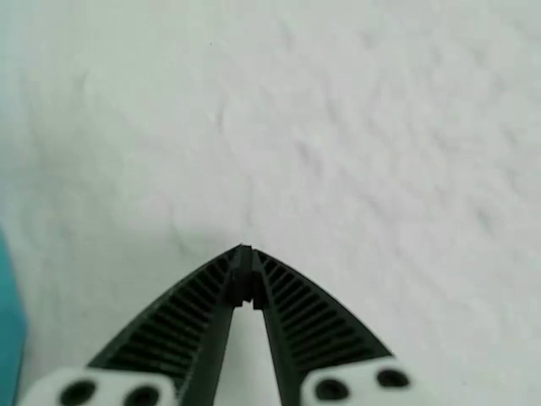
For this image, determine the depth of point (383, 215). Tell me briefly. Looks like 14.6 cm.
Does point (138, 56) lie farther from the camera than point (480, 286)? Yes.
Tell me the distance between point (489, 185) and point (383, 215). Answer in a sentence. I'd say 4.0 cm.
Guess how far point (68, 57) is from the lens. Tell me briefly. 17.7 cm from the camera.
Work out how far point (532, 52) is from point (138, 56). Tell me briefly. 16.4 cm or so.
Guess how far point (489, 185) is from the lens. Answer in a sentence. It's about 14.3 cm away.
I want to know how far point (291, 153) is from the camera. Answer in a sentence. Its depth is about 15.5 cm.
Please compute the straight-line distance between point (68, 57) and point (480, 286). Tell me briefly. About 19.9 cm apart.
